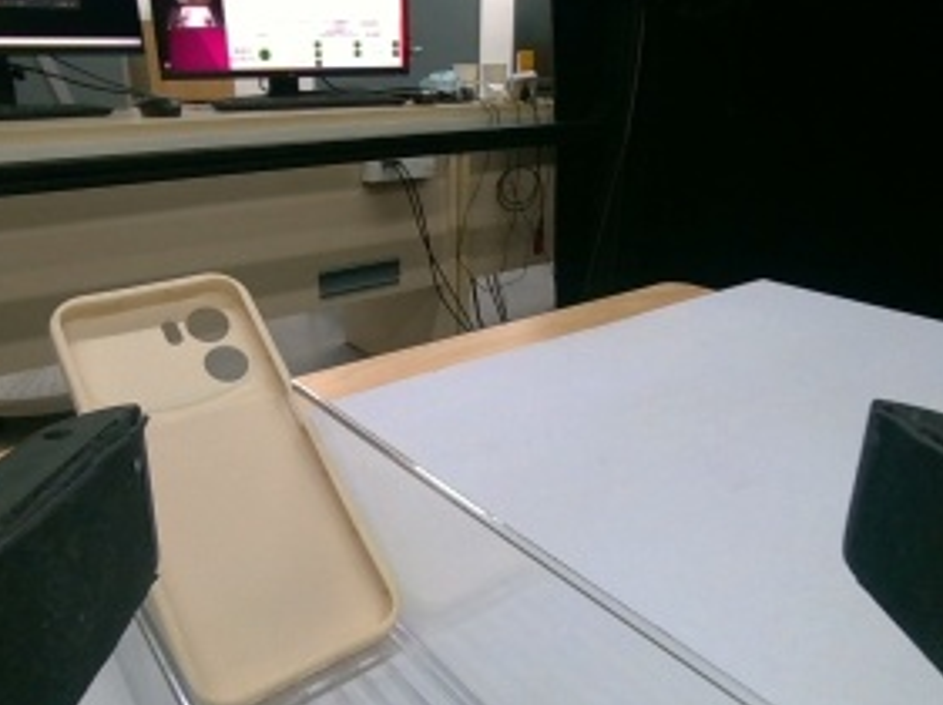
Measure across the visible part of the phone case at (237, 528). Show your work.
True span ≈ 16.8 cm
Opposite edges: (120, 290), (308, 672)
Span in the image = √((308 - 120)² + (672 - 290)²) = 426 px
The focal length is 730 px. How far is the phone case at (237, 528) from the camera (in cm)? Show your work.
Distance = focal length · true span / span in the image = 730 · 16.8 / 426 = 28.8 cm
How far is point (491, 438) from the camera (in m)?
0.42
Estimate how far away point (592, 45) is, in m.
1.46
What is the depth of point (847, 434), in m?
0.42
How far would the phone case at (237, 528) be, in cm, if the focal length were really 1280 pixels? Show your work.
Distance = focal length · true span / span in the image = 1280 · 16.8 / 426 = 50.5 cm
